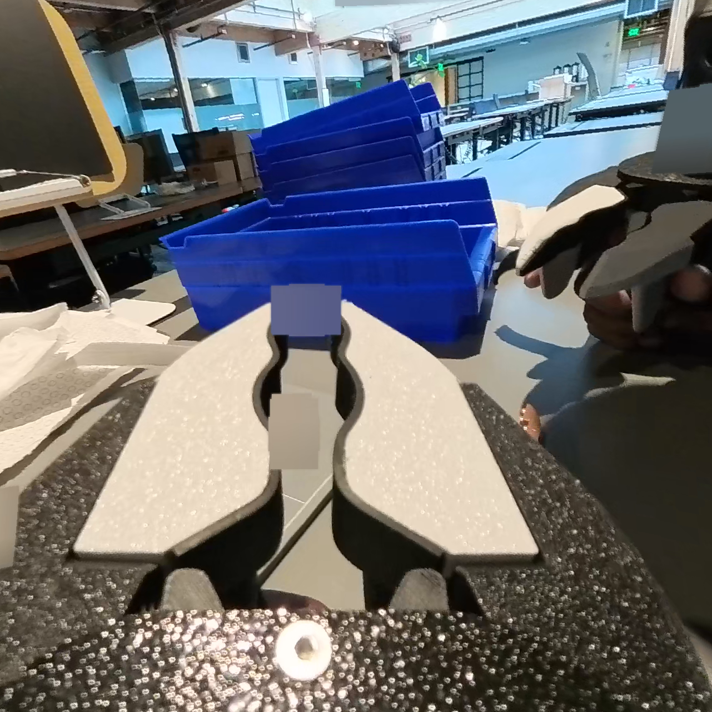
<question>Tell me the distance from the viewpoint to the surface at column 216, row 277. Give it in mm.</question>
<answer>417 mm</answer>
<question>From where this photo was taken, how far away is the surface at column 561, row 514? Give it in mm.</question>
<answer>72 mm</answer>
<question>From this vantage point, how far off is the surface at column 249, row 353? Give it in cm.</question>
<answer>10.1 cm</answer>
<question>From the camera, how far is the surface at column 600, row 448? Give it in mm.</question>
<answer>253 mm</answer>
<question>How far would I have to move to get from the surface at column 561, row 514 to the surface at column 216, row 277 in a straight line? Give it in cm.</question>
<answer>39.6 cm</answer>
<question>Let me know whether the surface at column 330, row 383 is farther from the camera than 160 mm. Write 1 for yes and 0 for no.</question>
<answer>1</answer>
